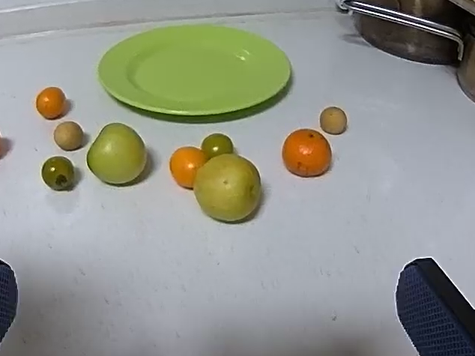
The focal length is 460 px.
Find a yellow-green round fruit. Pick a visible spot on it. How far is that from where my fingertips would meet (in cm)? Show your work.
Where the fingertips would meet: at (211, 250), depth: about 12.9 cm
Yellow-green round fruit: at (228, 187), depth: about 32.9 cm
Ahead = object depth - fingertip depth = 32.9 - 12.9 = 20.0 cm
Right of the fingertips: about 1.4 cm
Down from the fingertips: about 1.0 cm
Straight-line distance = sqrt(ahead^2 + right^2 + down^2) = sqrt(20.0^2 + 1.4^2 + 1.0^2) = 20.1 cm
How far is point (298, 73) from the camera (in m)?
0.560
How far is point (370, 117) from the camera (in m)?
0.477
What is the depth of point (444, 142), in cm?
44.1
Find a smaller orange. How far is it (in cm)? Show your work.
Position in the image: (306, 153)
Edge pixels: (282, 152), (331, 152)
Size in the image = 331 - 282 = 49 px
Physical size: about 4.2 cm
Depth = focal length * physical size / size in the image = 460 * 4.2 / 49 = 39.4 cm
